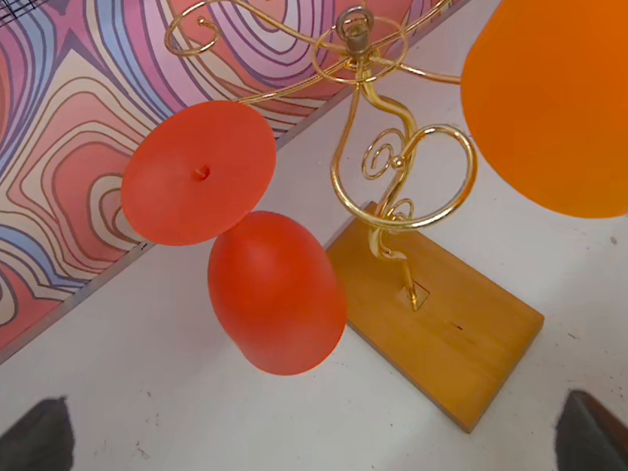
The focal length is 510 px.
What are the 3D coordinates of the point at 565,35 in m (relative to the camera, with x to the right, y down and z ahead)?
(0.066, -0.049, 0.127)

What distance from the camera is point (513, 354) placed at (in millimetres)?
480

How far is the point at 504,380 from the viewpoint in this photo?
473mm

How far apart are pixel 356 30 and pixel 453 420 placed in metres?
0.341

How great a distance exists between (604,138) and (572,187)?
2.6cm

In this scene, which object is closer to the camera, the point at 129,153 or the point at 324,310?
the point at 324,310

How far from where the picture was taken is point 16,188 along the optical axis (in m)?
0.563

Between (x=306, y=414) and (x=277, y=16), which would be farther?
(x=277, y=16)

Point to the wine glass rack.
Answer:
[363, 66]

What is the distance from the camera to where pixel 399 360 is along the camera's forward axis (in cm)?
50.1

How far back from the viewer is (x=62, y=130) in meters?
0.557

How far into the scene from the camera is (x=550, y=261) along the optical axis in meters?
0.534

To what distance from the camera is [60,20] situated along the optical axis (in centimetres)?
49.0

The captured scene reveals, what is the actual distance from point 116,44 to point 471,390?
1.599ft

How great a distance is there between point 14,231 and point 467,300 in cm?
51.1

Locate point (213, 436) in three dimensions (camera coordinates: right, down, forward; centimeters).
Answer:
(-9.9, 17.8, 53.0)

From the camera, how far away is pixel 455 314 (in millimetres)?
510

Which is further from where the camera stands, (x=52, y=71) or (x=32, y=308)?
(x=32, y=308)
